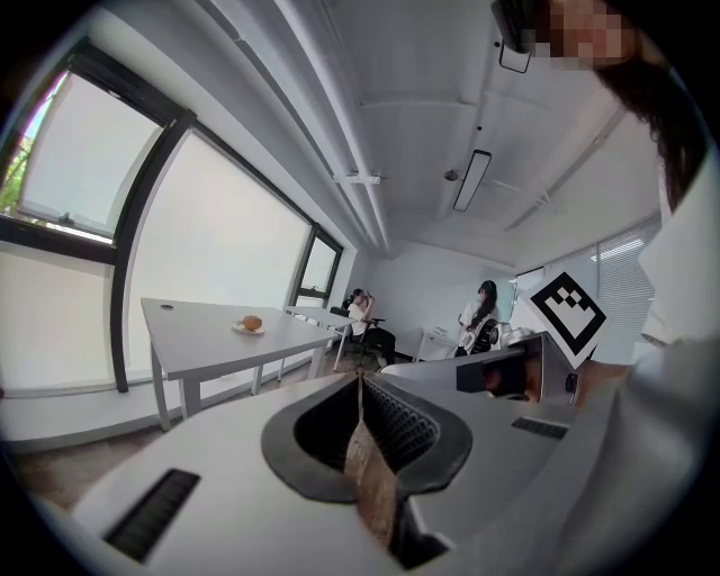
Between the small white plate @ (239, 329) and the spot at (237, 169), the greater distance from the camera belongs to the spot at (237, 169).
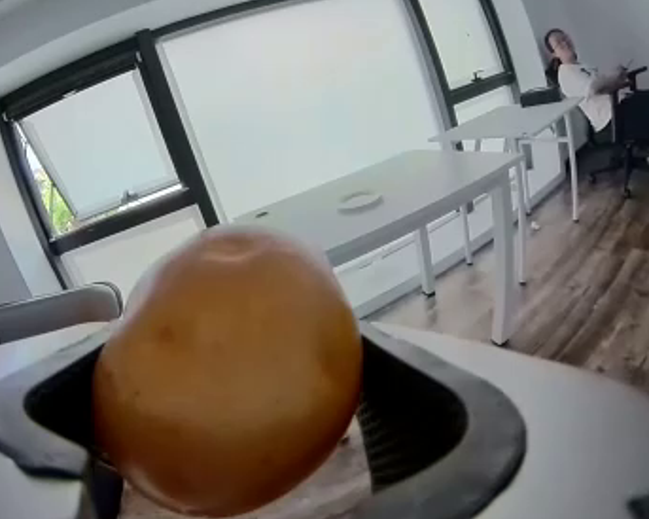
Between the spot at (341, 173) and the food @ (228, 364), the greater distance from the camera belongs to the spot at (341, 173).
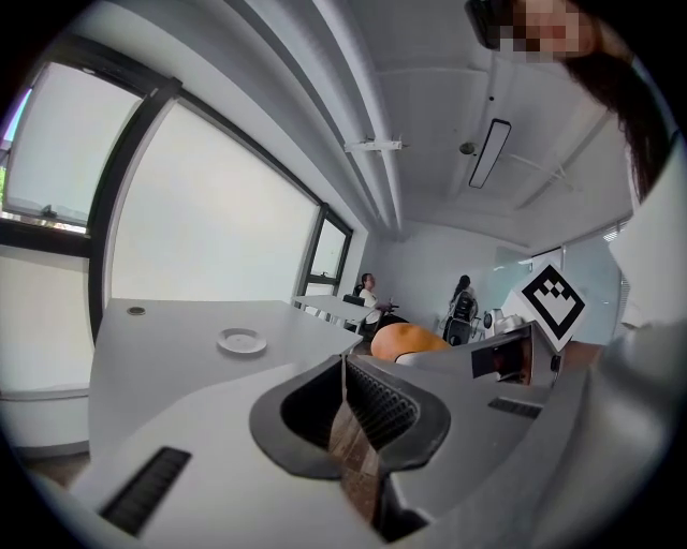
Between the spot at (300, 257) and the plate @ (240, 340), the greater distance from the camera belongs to the spot at (300, 257).
